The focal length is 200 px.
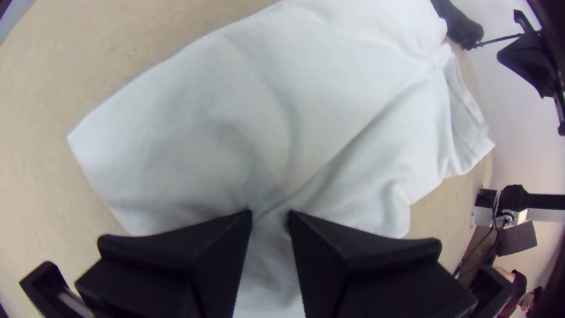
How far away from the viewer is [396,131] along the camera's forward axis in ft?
0.350

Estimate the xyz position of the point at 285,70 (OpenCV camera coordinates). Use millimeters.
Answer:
(8, -45, 91)

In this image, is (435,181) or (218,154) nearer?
(218,154)

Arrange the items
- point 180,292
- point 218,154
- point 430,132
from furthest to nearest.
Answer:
point 430,132 > point 218,154 > point 180,292

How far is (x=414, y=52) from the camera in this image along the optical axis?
0.354 ft

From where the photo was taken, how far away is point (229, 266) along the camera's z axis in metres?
0.066

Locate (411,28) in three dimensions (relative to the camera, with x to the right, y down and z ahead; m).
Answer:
(0.111, -0.105, 0.102)

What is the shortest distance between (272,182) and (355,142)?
50 mm

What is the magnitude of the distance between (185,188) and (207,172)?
0.013 metres

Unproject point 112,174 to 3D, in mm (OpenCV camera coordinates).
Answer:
(-70, 5, 71)

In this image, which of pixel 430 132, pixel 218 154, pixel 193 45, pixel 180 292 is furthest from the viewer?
pixel 430 132

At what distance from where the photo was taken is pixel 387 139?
106mm

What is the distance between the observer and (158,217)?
0.273ft

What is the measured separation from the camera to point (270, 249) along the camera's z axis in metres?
0.100

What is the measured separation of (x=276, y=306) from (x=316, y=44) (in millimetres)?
158

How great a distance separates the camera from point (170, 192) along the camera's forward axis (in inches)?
3.37

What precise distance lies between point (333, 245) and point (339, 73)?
0.283ft

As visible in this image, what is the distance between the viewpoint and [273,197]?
0.336 feet

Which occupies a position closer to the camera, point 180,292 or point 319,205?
point 180,292

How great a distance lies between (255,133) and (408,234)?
134 millimetres

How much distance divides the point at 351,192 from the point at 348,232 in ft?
0.167

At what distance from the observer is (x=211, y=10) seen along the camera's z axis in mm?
67

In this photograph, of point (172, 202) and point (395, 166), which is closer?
point (172, 202)
